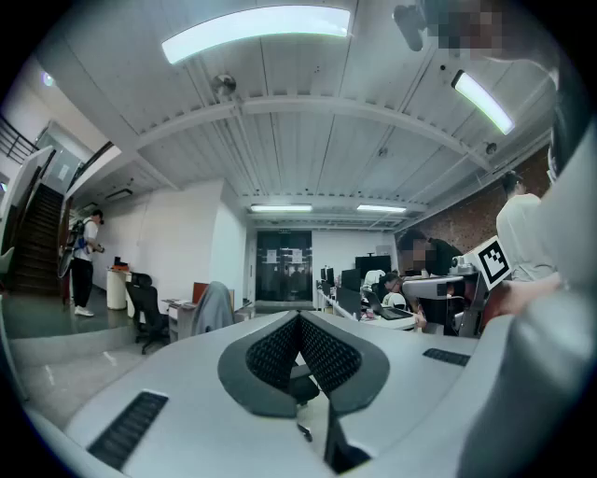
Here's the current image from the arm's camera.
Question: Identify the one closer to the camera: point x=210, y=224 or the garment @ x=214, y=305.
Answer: the garment @ x=214, y=305

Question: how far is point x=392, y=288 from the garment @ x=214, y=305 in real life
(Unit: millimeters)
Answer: 1681 millimeters

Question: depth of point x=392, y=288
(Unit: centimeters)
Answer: 137.1 centimeters

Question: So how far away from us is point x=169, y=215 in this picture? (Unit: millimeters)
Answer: 2167 millimeters

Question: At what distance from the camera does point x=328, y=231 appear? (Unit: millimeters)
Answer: 4837 millimeters

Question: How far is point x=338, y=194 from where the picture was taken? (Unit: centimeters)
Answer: 304.6 centimeters

